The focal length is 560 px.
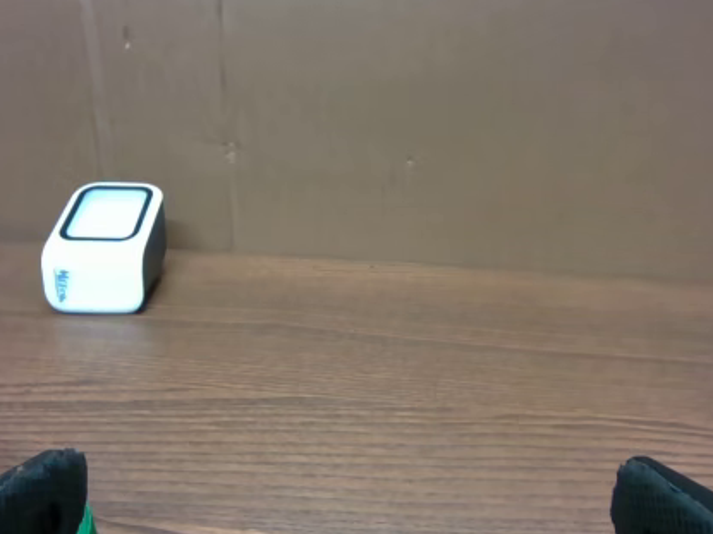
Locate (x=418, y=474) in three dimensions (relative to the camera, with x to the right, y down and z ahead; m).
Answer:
(0.038, 0.128, 0.342)

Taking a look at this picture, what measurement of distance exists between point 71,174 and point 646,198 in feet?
2.067

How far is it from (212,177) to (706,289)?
1.819 ft

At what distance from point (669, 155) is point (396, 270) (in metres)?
0.301

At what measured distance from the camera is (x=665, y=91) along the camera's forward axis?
0.542m

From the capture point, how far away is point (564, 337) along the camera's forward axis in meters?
0.499

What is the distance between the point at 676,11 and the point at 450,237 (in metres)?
0.296

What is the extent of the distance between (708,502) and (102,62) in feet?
2.087

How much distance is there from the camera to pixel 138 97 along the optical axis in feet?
1.917

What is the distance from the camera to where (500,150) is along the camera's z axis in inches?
22.70

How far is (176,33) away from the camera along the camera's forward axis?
0.555m

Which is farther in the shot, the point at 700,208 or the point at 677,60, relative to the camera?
the point at 700,208

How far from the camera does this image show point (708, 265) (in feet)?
2.007

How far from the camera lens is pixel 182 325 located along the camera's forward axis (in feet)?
1.620

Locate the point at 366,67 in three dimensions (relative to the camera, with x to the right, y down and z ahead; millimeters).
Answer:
(10, -197, 554)

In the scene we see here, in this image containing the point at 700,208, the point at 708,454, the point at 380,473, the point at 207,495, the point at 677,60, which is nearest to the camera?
the point at 207,495

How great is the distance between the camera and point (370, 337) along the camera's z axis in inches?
19.22

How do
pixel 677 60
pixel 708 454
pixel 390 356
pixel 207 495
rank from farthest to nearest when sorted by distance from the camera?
pixel 677 60 → pixel 390 356 → pixel 708 454 → pixel 207 495

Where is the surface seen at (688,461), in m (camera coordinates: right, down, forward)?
(0.218, 0.128, 0.364)

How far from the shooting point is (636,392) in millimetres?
430

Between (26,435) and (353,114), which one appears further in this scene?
(353,114)

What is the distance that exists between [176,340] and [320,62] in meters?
0.302

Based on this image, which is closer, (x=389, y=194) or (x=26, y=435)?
(x=26, y=435)
